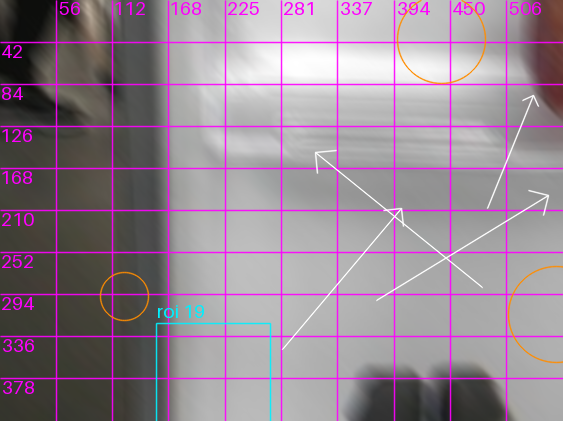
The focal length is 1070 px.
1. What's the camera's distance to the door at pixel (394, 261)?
roughly 46.0cm
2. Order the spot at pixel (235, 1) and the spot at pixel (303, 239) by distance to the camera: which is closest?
the spot at pixel (235, 1)
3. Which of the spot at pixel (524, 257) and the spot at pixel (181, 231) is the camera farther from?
the spot at pixel (524, 257)
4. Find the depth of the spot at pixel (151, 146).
roughly 38.6cm
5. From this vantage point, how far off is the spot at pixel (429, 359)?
roughly 48.3cm
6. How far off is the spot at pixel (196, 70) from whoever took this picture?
roughly 37.0cm
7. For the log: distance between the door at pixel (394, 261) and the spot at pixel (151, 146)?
roughly 12.7cm
